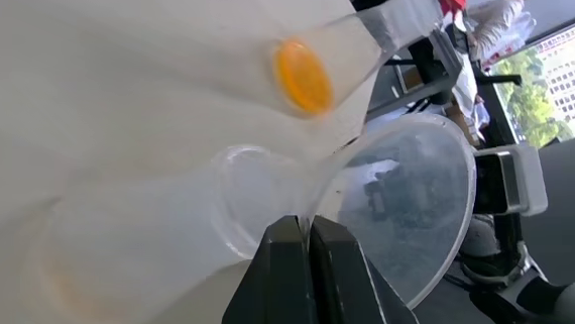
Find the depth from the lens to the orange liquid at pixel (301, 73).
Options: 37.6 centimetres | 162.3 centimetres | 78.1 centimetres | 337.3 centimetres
37.6 centimetres
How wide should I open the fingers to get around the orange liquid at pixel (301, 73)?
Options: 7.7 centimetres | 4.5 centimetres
4.5 centimetres
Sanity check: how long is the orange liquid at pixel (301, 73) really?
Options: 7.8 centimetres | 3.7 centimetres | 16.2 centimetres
7.8 centimetres
